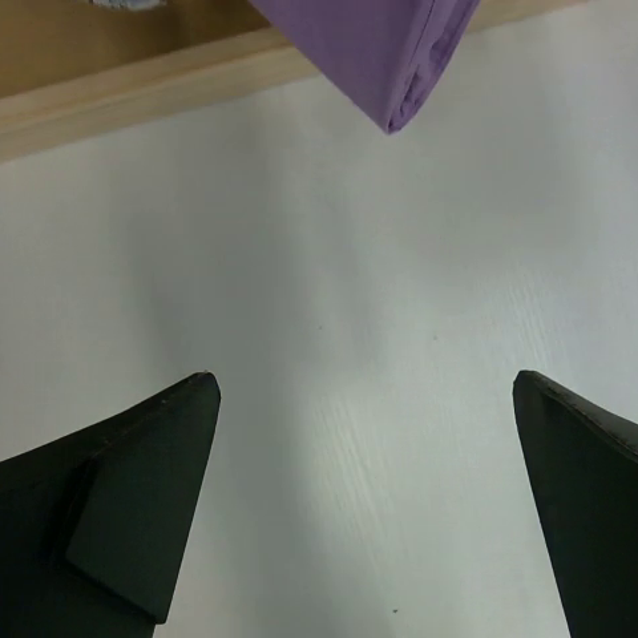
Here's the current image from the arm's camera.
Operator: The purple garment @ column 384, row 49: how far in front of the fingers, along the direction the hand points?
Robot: Looks like 14.9 cm.
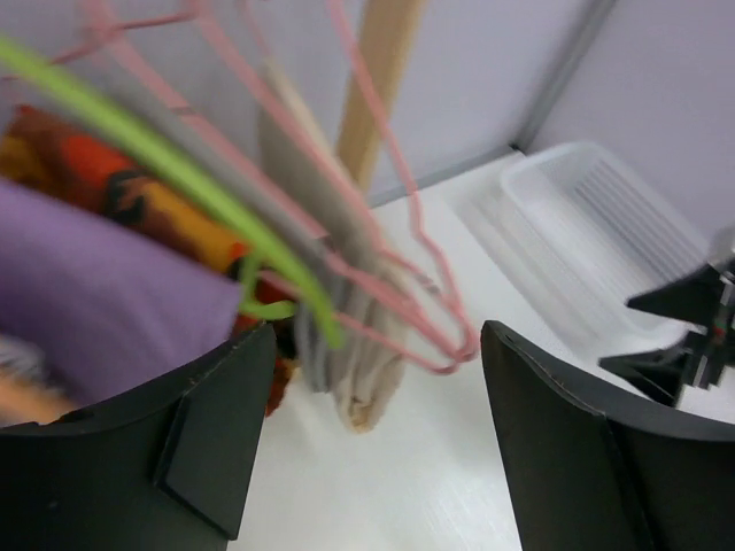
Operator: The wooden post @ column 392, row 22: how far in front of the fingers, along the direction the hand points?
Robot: Looks like 28.7 cm.
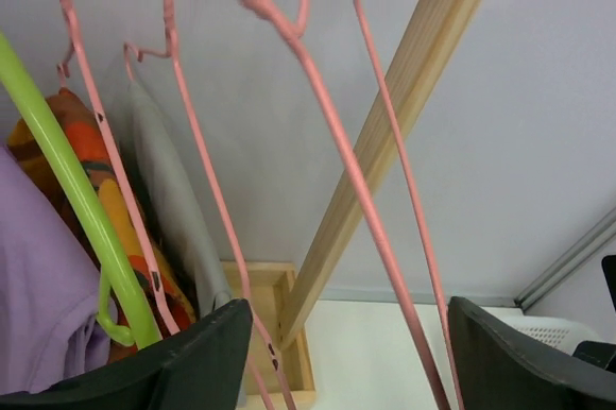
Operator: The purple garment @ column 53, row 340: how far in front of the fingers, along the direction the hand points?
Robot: Looks like 3.0 cm.
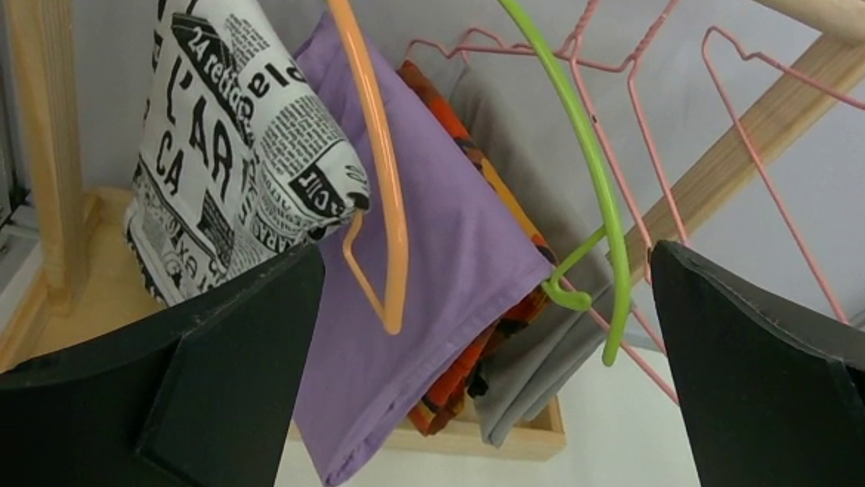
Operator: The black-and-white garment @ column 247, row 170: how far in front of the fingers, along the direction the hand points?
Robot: Looks like 14.8 cm.
